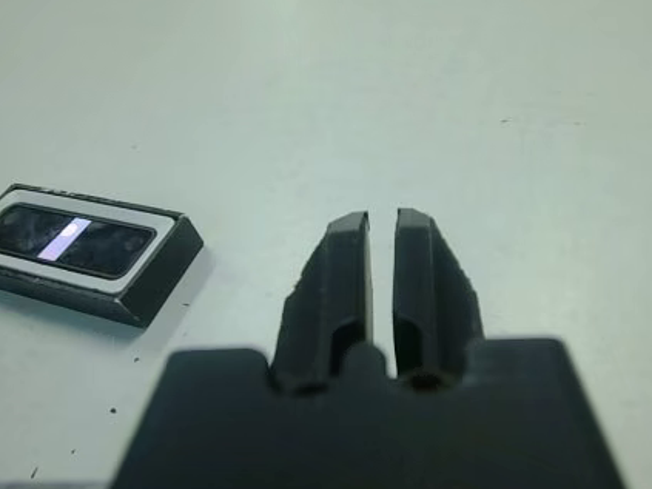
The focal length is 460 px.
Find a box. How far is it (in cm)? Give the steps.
Position in the image: (97, 256)
Endpoints: (58, 305), (87, 196)
Apparent size = sqrt((87 - 58)^2 + (305 - 196)^2) = 113 px
Actual size ≈ 5.2 cm
Depth = focal length * actual size / apparent size = 460 * 5.2 / 113 = 21.2 cm
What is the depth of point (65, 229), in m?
0.21
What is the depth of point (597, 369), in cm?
16.7
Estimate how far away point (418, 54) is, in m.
0.31
